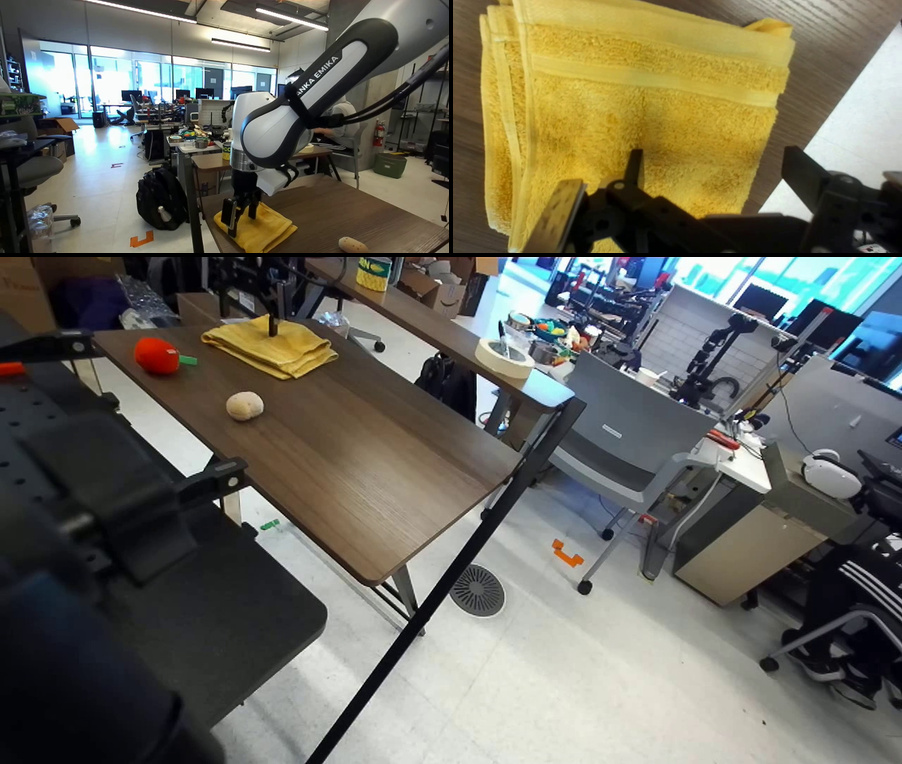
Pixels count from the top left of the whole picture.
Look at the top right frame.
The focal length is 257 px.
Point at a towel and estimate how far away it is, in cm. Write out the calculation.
Pixel: (663, 120)
Opposite edges: (484, 127), (775, 120)
Apparent size = sqrt((775 - 484)^2 + (127 - 120)^2) = 291 px
True size ≈ 17.8 cm
Depth = focal length * true size / apparent size = 257 * 17.8 / 291 = 15.7 cm
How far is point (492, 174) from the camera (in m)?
0.165
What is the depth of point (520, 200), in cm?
16.2
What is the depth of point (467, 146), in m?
0.181
